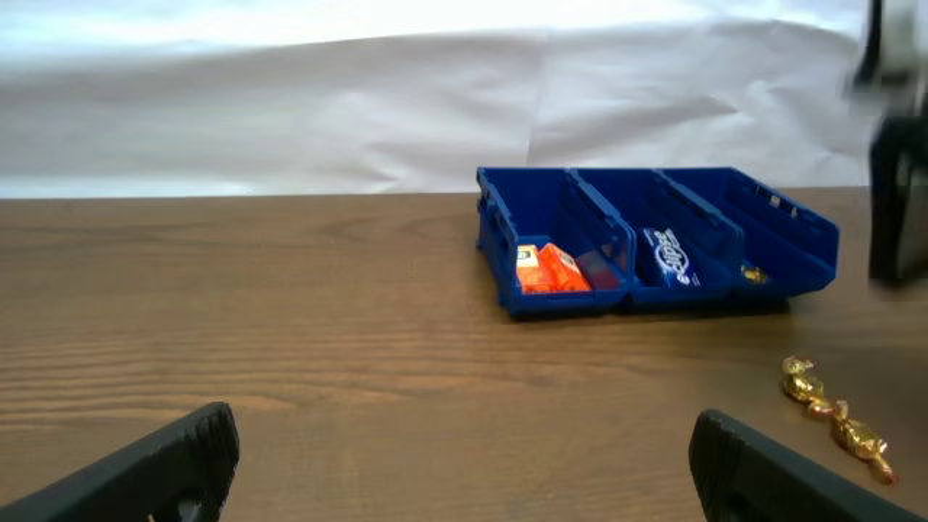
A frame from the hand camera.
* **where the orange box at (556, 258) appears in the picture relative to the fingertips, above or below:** Above.
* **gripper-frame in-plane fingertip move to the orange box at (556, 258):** Right: 0.072 m and down: 0.112 m.
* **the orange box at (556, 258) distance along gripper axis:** 0.314 m.
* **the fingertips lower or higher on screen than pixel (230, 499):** Higher.
